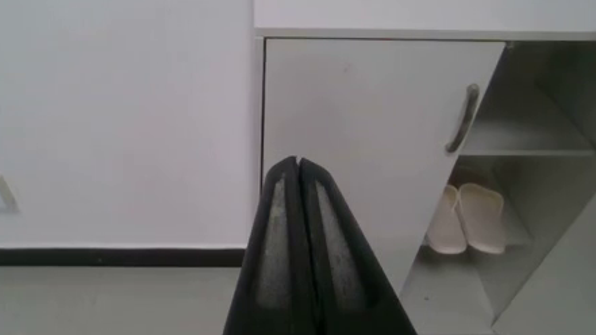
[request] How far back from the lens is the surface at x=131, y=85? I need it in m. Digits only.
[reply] 0.855
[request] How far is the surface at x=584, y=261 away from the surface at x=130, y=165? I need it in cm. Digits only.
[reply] 91.4
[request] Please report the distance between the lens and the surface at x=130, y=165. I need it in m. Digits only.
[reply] 0.985
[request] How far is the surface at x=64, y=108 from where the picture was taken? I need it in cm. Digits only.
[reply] 87.6
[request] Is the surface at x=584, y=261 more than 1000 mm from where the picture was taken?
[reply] nope
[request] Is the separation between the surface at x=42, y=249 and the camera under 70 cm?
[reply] nope
